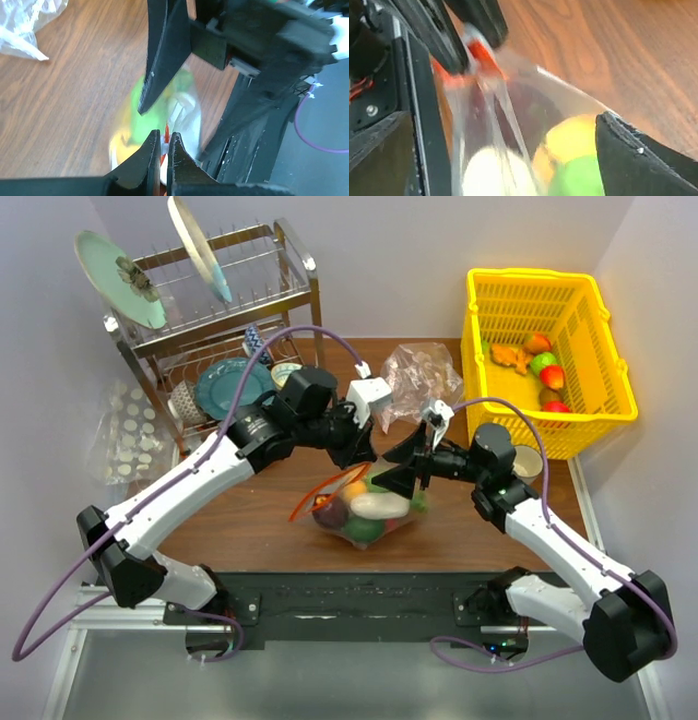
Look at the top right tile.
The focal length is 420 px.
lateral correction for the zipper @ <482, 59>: 0.6 centimetres left
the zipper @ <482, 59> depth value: 12.8 centimetres
